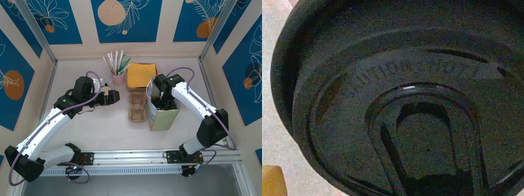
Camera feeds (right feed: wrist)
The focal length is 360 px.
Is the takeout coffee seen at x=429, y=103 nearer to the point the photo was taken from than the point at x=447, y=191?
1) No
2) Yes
2
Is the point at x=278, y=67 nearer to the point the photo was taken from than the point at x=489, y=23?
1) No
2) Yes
1
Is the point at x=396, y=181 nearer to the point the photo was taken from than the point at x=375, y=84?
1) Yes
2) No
2
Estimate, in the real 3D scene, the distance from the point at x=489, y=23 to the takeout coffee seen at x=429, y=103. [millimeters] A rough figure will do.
25 mm
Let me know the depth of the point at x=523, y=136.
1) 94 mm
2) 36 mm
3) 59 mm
1
